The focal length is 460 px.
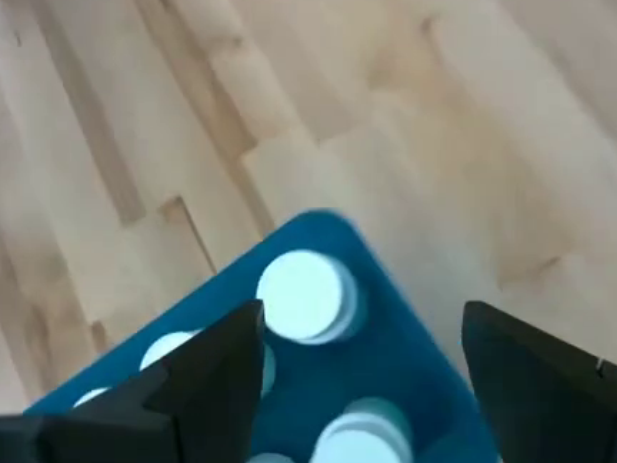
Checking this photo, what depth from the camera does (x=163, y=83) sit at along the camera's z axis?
0.240 m

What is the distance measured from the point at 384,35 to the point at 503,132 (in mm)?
72

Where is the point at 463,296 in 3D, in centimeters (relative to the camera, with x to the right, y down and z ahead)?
(6.7, 2.8, 19.7)

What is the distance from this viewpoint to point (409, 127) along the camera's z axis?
8.35 inches

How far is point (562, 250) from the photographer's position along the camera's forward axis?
7.54 inches

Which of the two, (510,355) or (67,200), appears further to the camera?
(67,200)

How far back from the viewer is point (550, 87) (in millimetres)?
201

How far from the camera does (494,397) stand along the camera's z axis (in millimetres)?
88

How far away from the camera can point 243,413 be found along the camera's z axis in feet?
0.282

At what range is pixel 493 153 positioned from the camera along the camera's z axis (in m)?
0.203

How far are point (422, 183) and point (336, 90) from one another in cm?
6.1

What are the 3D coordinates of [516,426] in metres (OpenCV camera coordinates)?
(0.037, 0.035, 0.080)

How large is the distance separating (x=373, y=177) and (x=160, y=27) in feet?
0.456

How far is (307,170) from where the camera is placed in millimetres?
219

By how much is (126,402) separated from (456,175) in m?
0.176

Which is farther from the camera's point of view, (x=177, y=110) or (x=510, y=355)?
(x=177, y=110)

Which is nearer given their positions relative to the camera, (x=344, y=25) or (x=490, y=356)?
(x=490, y=356)
